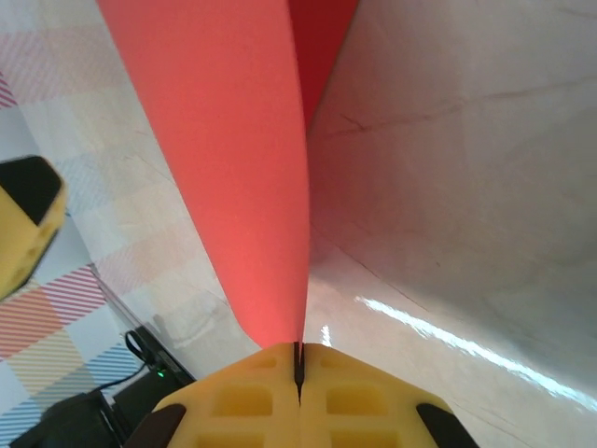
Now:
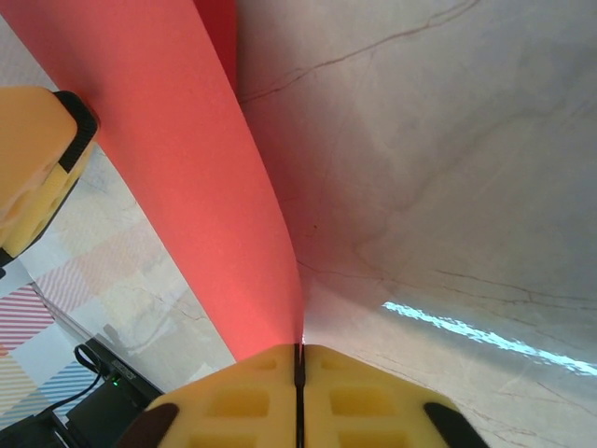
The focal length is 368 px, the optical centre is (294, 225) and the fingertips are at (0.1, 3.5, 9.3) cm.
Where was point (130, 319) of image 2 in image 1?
[179, 311]
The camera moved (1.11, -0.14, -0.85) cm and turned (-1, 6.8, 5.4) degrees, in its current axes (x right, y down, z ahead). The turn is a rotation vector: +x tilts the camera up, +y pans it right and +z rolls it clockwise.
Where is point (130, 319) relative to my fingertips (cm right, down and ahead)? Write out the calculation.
In image 1: (179, 311)
Lens distortion: small
Without the rotation = (179, 311) rotated by (1, -6.8, -5.4) degrees = (139, 321)
Shift in x = 139 - 130 = 9 px, too small to triangulate
Estimated depth ≈ 28.2 cm
Right of the camera ≈ -12.7 cm
Down from the camera ≈ 7.3 cm
Offset = (right, down, depth) - fingertips = (-12.7, 7.3, 28.2) - (0.1, 3.5, 9.3) = (-12.8, 3.8, 18.9) cm
Between the fingers? no
